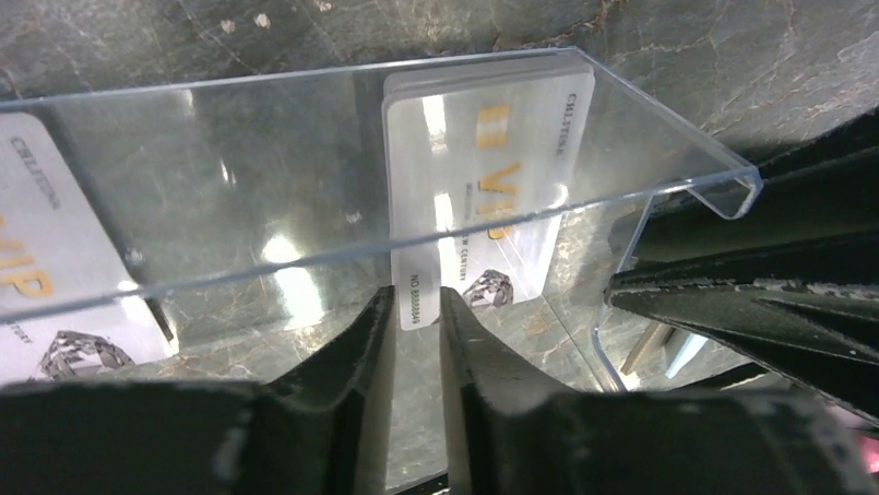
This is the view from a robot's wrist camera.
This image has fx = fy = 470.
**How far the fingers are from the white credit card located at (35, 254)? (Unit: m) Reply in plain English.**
The straight-line distance between the gripper tips and the white credit card located at (35, 254) is 0.103 metres.

